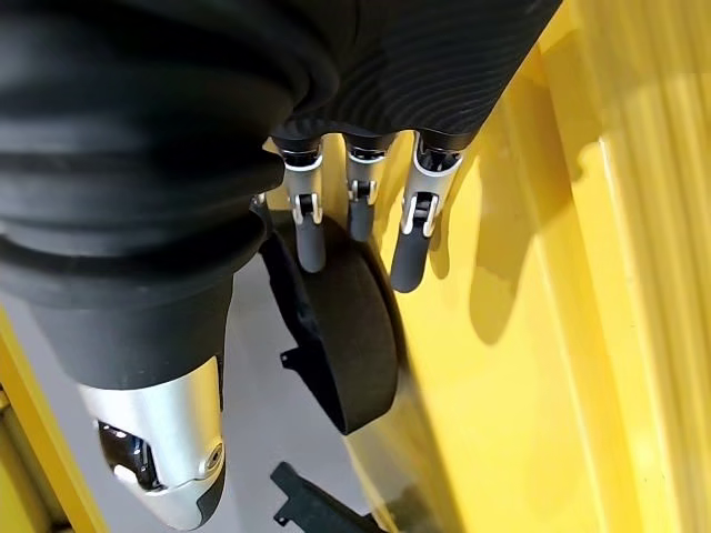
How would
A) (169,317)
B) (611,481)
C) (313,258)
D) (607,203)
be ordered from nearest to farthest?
(169,317) < (607,203) < (611,481) < (313,258)

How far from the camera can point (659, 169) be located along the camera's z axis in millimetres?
82

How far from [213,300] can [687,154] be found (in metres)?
0.108

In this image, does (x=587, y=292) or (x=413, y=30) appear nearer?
(x=413, y=30)

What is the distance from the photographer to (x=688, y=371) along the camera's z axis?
0.297ft

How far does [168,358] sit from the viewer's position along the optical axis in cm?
6.7

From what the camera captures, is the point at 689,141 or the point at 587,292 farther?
the point at 587,292

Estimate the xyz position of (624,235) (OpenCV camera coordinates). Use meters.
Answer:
(0.072, -0.012, 0.088)

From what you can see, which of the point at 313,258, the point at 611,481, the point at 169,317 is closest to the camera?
the point at 169,317

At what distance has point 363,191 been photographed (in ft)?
0.527

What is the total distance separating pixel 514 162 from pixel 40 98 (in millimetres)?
118

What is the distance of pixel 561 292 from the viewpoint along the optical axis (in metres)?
0.116

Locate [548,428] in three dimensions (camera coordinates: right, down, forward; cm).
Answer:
(8.4, 5.8, 14.1)

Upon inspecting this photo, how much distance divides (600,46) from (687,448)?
0.107 meters

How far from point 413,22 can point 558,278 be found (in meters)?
0.091

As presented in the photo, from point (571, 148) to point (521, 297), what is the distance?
0.181 feet

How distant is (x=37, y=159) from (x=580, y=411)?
158 mm

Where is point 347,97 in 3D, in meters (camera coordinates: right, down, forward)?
(0.002, -0.042, 0.079)

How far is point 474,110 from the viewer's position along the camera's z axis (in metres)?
0.088

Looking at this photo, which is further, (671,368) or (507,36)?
(671,368)

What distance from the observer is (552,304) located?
12.0 centimetres

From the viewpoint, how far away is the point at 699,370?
0.089 metres

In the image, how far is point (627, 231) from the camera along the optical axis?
0.289 feet
